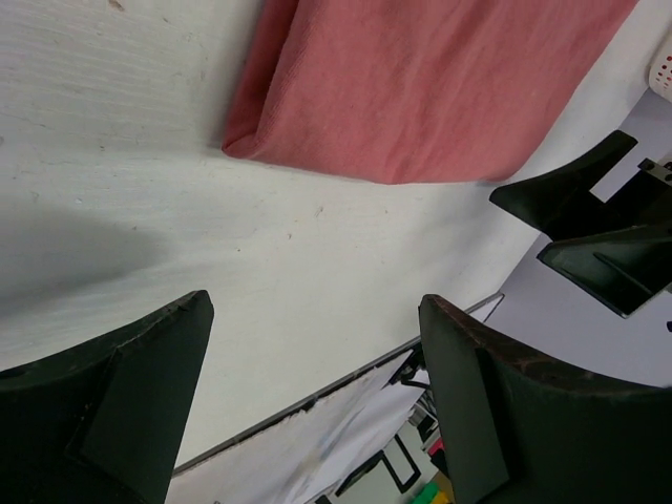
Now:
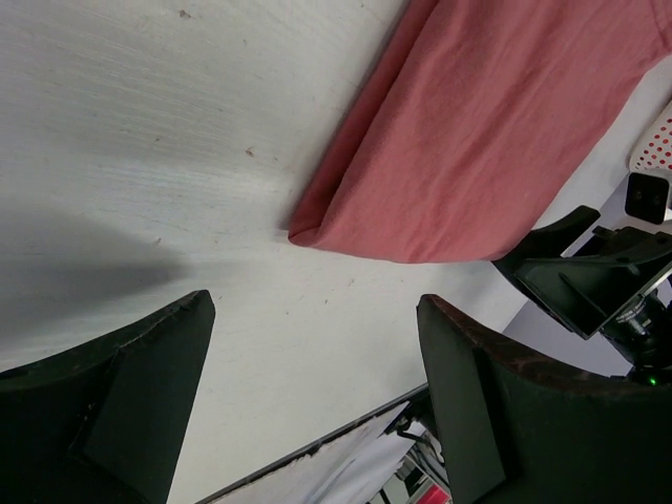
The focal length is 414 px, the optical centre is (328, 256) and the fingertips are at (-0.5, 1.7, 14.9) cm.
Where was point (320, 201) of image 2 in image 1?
[257, 93]
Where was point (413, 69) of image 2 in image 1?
out of view
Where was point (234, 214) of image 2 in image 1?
[121, 108]
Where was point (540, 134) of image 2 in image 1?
[548, 12]
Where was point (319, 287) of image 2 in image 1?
[277, 216]
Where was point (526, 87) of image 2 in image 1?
out of view
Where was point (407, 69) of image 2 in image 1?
out of view
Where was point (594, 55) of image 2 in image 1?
out of view
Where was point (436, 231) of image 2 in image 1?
[423, 143]
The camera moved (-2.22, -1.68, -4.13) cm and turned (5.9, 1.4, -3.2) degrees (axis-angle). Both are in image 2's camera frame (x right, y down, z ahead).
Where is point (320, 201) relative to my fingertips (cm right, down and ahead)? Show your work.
Same point in image 1: (257, 93)
Lens distortion: small
With the camera's turn undone = (257, 93) rotated by (-5.9, -1.4, 3.2) degrees = (257, 136)
Parallax in y = 136 − 201 = -65 px
Pixels from centre = 136 − 256 = -120 px
Depth = (focal length × move down − pixels from centre × move ahead) / parallax = (414 × (-1.68) − (-120) × (-4.13)) / (-65) = (-695.52 − 495.6) / (-65) = -1191.12 / (-65) = 18.3 cm
Right of the camera = (x − centre x) × depth / focal length = (320 − 328) × 18.3 / 414 = -0.4 cm
Down from the camera = (y − centre y) × depth / focal length = (201 − 256) × 18.3 / 414 = -2.4 cm
From the fingertips = (right, down, depth) − fingertips = (-0.4, -2.4, 18.3) − (-0.5, 1.7, 14.9) = (0.1, -4.1, 3.4) cm
If I closed now, would that point be between the fingertips? no
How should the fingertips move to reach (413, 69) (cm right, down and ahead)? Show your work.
Same point in image 1: out of view, so can't triangulate
Depth ≈ 15.0 cm
Right of the camera = (x − centre x) × depth / focal length = (413 − 328) × 15.0 / 414 = 3.1 cm
Down from the camera = (y − centre y) × depth / focal length = (69 − 256) × 15.0 / 414 = -6.8 cm
From the fingertips = (right, down, depth) − fingertips = (3.1, -6.8, 15.0) − (-0.5, 1.7, 14.9) = (3.6, -8.5, 0.1) cm
If I closed now, would that point be between the fingertips? no
